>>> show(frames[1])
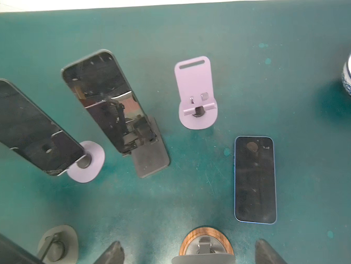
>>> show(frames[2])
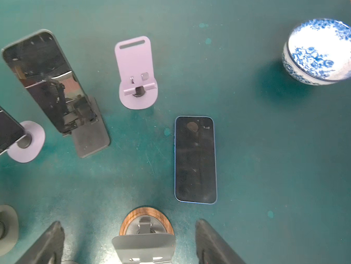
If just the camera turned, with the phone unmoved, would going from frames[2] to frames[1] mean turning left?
yes

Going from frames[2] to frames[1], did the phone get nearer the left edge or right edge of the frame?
right edge

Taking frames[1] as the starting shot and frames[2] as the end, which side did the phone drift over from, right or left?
right

